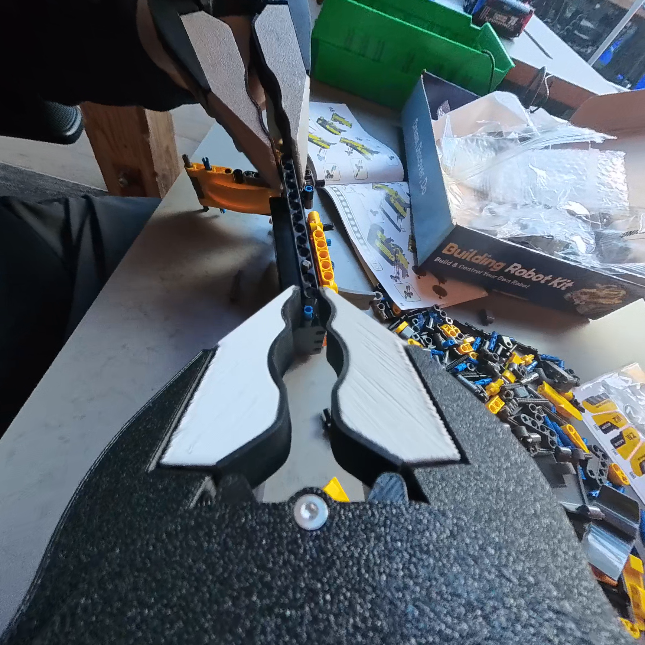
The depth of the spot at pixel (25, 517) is 14.4 cm.
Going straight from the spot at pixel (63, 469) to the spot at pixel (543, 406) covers 34.3 cm.
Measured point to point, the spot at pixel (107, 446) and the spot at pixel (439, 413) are 17.6 cm apart.
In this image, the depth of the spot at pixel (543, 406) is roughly 26.1 cm.
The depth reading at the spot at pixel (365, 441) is 6.8 cm.
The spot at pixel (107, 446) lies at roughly 16.0 cm from the camera.
